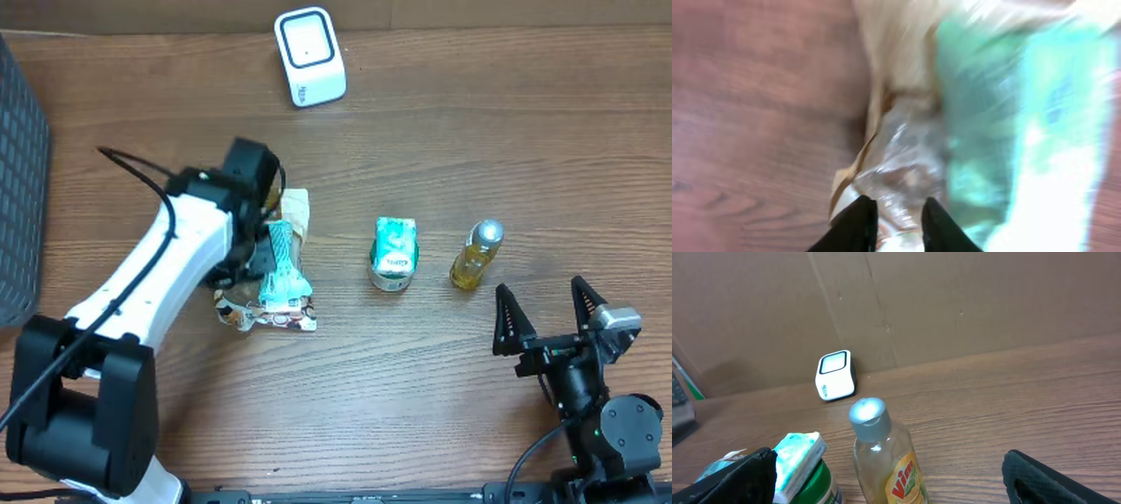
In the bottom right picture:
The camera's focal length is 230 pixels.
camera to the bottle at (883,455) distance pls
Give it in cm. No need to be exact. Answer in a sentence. In camera coordinates, the bottle at (883,455) has a depth of 18 cm.
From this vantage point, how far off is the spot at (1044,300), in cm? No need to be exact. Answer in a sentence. Looking through the camera, the spot at (1044,300) is about 51 cm away.
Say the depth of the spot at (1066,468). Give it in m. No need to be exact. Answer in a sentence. In this image, the depth of the spot at (1066,468) is roughly 0.26 m.
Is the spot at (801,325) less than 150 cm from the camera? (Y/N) Y.
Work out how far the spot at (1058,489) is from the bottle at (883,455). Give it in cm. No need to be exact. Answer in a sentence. The direct distance between the spot at (1058,489) and the bottle at (883,455) works out to 14 cm.
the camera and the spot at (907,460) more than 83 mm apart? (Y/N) Y.
